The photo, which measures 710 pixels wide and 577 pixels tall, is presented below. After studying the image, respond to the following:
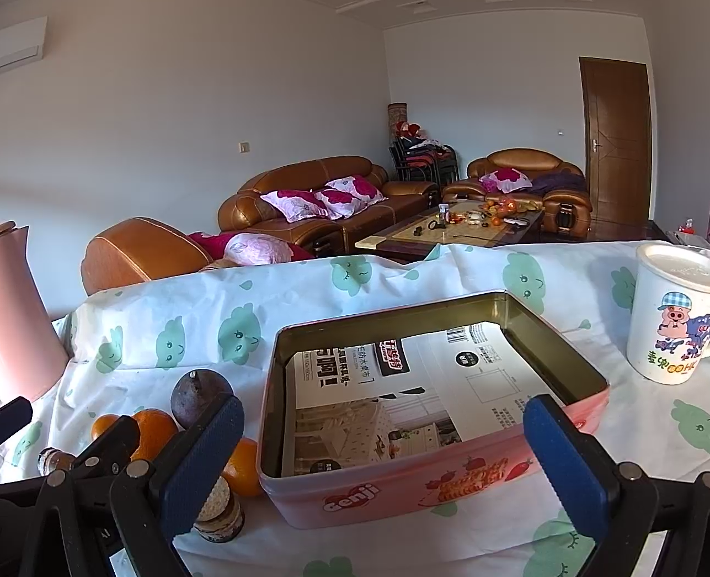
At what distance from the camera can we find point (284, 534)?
147 mm

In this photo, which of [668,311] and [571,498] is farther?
[668,311]

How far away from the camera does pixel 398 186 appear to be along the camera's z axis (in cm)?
352.8

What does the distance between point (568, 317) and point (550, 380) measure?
0.310 feet

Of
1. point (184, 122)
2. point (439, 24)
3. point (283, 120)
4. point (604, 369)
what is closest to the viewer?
point (604, 369)

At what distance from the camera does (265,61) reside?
102.65 inches

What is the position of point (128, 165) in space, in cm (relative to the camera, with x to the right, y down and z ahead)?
(-161.4, -86.5, 188.7)

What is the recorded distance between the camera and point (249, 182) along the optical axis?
2696 millimetres

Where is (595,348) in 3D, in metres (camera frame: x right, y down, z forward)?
(0.216, 0.053, 0.247)

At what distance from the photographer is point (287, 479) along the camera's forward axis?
0.13m

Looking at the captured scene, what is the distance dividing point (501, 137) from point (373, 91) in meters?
1.74

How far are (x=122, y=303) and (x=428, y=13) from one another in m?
4.72

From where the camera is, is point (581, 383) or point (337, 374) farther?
point (337, 374)

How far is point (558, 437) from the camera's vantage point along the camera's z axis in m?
0.07

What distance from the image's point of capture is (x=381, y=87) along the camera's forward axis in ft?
13.20

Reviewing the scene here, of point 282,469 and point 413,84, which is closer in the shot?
point 282,469

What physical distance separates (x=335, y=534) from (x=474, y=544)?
7.3 centimetres

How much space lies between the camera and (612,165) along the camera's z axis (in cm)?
300.1

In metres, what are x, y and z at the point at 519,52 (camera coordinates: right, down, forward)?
(1.936, -2.943, 3.052)

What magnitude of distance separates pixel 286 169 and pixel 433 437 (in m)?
2.96

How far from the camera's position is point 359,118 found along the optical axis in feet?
12.41

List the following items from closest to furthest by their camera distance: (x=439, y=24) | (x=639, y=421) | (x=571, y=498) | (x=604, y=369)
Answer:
1. (x=571, y=498)
2. (x=639, y=421)
3. (x=604, y=369)
4. (x=439, y=24)

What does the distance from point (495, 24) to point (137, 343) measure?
477.2 centimetres
